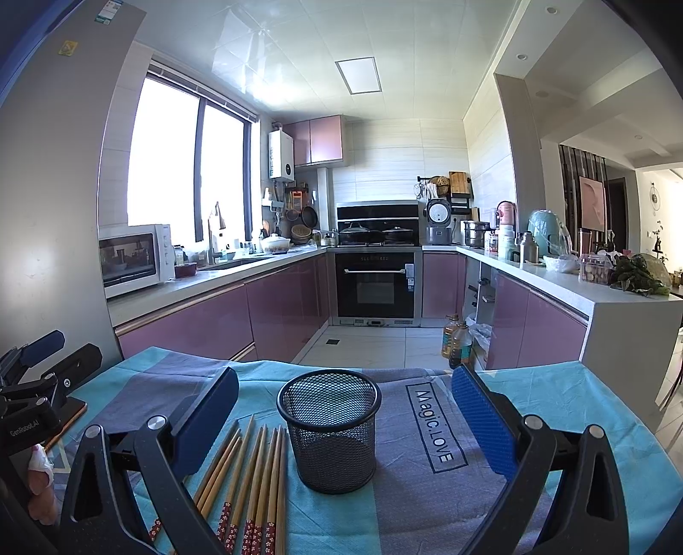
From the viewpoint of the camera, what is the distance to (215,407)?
0.081 meters

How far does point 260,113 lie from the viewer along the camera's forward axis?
2.133 meters

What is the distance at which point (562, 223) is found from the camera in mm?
1173

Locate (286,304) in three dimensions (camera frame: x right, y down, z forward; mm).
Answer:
(-378, 46, 1711)

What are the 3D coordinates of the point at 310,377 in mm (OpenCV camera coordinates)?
(-31, 76, 238)

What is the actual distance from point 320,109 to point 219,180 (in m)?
1.315

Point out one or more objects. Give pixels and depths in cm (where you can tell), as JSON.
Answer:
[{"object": "black mesh cup", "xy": [331, 429]}, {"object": "tiled kitchen floor", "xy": [363, 346], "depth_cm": 220.7}, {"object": "cloth-covered table", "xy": [555, 397], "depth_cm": 26.6}, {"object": "oven", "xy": [376, 281], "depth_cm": 252.2}]

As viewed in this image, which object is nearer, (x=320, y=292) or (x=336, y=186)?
(x=320, y=292)

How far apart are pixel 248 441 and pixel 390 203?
9.104 feet

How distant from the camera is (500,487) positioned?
0.164m

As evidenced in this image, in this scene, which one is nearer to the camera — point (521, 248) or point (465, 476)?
point (465, 476)

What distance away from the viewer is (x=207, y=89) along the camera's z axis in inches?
54.49

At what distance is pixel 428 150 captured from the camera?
2.522 meters

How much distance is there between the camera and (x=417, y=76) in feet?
5.129

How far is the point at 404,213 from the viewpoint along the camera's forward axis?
266.2cm

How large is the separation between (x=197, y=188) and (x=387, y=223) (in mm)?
1868

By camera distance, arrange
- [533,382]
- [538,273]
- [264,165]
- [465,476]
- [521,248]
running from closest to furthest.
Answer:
[465,476]
[533,382]
[538,273]
[521,248]
[264,165]

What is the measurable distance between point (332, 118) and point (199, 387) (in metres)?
2.977
